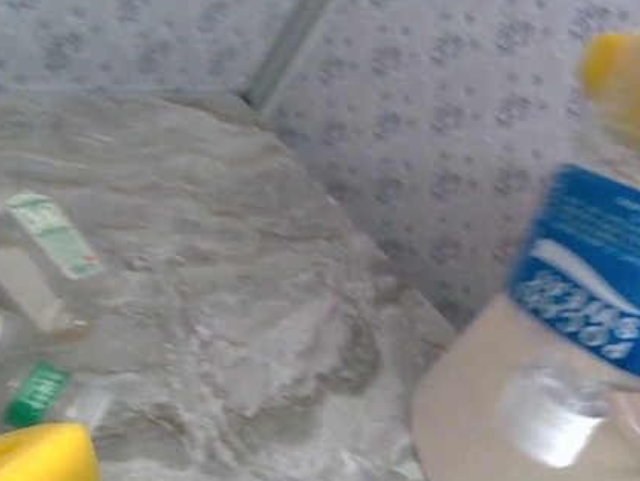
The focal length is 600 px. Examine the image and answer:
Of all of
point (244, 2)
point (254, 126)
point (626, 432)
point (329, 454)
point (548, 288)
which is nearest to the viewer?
point (548, 288)

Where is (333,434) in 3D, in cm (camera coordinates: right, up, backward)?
(1.2, -16.4, -51.3)

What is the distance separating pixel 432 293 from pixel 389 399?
0.27 meters

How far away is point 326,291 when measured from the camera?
2.114ft

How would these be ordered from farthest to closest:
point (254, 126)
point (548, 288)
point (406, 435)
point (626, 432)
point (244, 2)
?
point (254, 126), point (244, 2), point (406, 435), point (626, 432), point (548, 288)

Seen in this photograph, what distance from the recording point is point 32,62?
61.7 cm

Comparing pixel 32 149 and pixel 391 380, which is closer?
pixel 32 149

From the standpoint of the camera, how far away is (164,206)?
60.2 cm

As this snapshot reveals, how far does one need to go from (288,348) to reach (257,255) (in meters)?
0.12

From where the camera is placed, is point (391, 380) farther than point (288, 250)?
No

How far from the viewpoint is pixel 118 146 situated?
62.9 centimetres

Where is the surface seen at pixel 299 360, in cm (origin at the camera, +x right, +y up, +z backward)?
(-1.8, -10.9, -55.2)

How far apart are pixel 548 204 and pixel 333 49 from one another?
27.78 inches

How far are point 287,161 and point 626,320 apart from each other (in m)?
0.66

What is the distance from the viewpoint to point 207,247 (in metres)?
0.59

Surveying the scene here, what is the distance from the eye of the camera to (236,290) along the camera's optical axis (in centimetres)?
57.3

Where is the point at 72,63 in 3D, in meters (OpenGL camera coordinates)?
(-0.257, 0.185, -0.650)

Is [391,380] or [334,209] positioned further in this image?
[334,209]

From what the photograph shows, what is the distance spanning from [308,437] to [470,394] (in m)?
0.14

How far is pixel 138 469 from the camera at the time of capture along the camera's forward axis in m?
0.41

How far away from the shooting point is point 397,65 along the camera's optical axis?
2.572ft

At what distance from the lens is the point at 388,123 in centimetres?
80.9

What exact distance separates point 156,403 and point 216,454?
56mm
